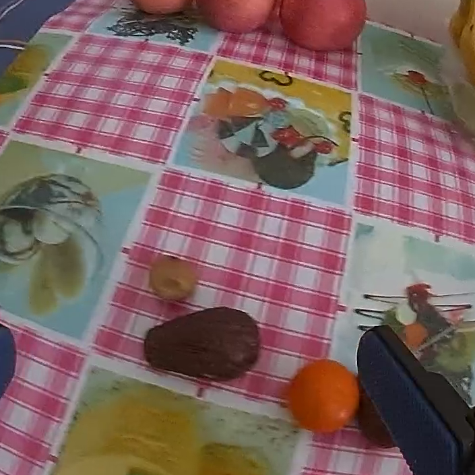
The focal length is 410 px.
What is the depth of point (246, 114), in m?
0.29
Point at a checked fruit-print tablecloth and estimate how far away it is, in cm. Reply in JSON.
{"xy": [244, 215], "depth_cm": 24.9}
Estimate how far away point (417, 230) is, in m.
0.24
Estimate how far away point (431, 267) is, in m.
0.23
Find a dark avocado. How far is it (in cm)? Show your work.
Position in the image: (201, 343)
Opposite edges: (143, 344), (261, 344)
Apparent size = 261 - 143 = 118 px
True size ~ 5.6 cm
Distance from the camera = focal length * true size / apparent size = 410 * 5.6 / 118 = 19.5 cm
